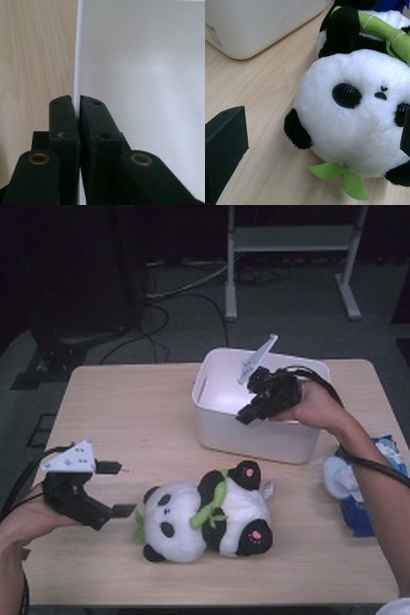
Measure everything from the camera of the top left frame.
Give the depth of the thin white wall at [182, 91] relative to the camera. About 26.3 centimetres.
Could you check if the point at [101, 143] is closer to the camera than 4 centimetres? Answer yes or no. No.
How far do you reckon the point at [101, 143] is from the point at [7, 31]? About 21.9 centimetres.
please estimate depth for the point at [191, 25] About 23.2 centimetres.
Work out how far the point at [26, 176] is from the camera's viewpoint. About 6.1 centimetres.
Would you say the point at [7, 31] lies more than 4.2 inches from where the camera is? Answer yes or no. Yes.
